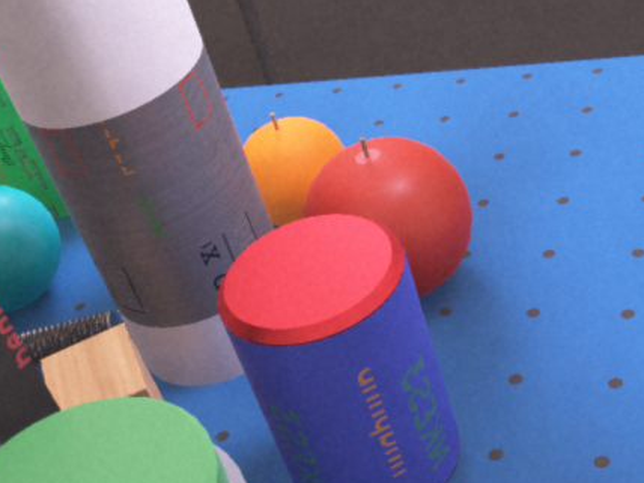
the can at (342, 367) z-depth - 0.40 metres
estimated depth of the ball at (2, 241) - 0.61 metres
pixel (334, 176) camera depth - 0.53 metres
